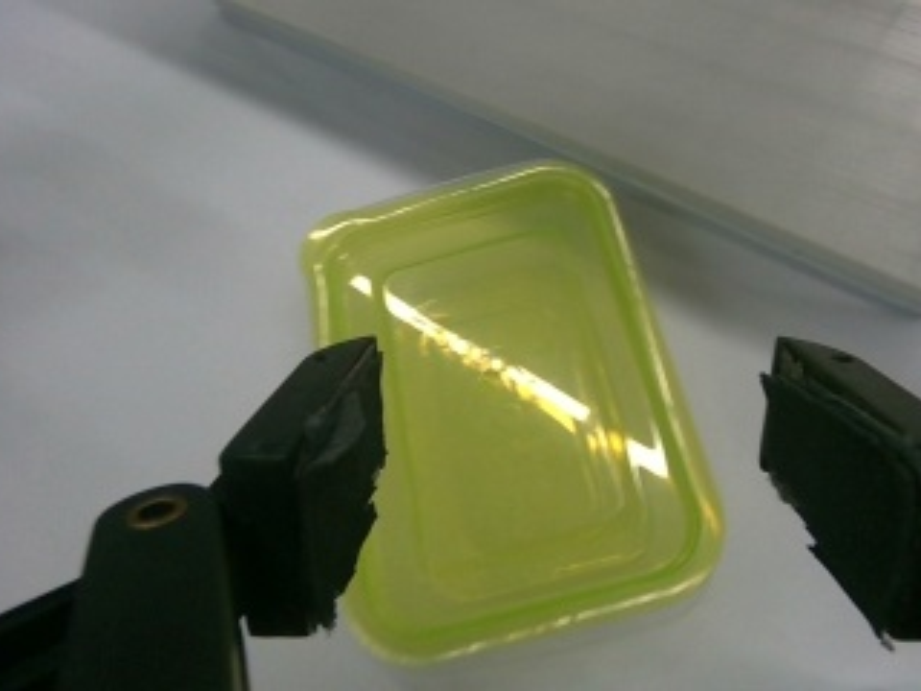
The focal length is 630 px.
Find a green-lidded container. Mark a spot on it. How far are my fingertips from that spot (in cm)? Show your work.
Where the fingertips would meet: at (569, 381), depth ≈ 11.2 cm
Green-lidded container: at (548, 531), depth ≈ 19.5 cm
Ahead = object depth − fingertip depth = 19.5 − 11.2 = 8.3 cm
Right of the fingertips ≈ 0.0 cm
Down from the fingertips ≈ 5.1 cm
Straight-line distance = √(ahead² + right² + down²) = √(8.3² + 0.0² + 5.1²) = 9.7 cm
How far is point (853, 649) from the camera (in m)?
0.203
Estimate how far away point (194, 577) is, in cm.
5.8
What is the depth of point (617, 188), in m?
0.280
